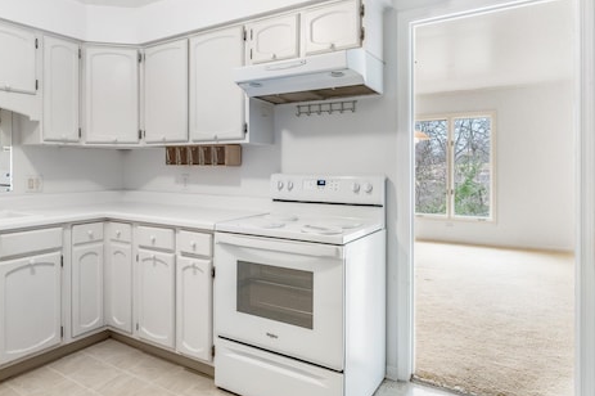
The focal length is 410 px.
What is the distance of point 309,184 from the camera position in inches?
104

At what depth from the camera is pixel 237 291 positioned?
2275 millimetres

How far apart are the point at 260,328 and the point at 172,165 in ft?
5.58

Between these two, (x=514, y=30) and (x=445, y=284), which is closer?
(x=514, y=30)

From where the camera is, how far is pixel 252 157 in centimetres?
298

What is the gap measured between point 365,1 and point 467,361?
2.28 m

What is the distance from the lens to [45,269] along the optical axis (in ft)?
8.17

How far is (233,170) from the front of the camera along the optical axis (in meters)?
3.08

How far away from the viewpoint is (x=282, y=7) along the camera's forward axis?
2.40 meters

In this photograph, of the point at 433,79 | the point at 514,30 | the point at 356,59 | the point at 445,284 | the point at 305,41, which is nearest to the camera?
the point at 356,59

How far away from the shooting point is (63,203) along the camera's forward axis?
3.19 meters

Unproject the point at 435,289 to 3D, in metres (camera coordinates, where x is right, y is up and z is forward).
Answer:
(1.39, -0.92, 4.39)

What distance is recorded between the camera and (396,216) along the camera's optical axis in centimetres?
250

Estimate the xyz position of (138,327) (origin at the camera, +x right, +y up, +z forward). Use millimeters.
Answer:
(-1061, -853, 2747)

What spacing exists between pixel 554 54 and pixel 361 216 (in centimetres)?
373

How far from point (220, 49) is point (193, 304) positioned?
165 centimetres

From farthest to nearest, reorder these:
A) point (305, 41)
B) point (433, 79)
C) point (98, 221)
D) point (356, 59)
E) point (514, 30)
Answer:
1. point (433, 79)
2. point (514, 30)
3. point (98, 221)
4. point (305, 41)
5. point (356, 59)

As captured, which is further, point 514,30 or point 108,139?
point 514,30

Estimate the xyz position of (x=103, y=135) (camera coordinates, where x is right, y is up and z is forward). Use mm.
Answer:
(-1496, 480, 3066)

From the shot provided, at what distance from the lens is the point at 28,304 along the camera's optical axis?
2.42 meters

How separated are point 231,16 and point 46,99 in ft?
4.75

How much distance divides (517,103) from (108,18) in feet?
19.5
